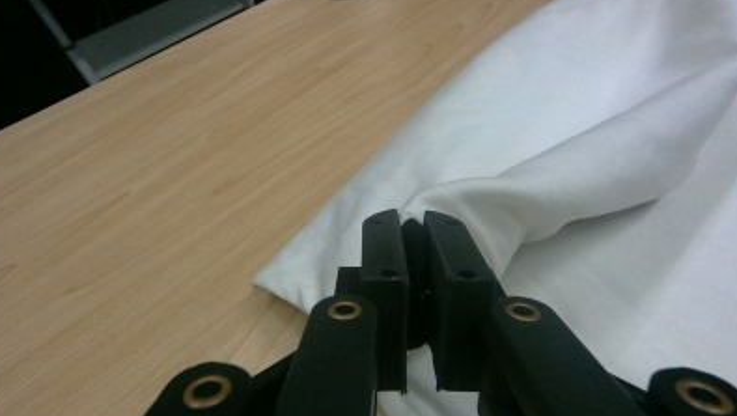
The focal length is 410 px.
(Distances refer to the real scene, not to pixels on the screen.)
The point at (618, 170) and the point at (4, 400) sit about 0.280 meters from each other.
Of the point at (618, 170) and the point at (208, 375), the lower depth value goes to the point at (208, 375).
The distance from the camera to the point at (4, 400) is 0.177 meters.
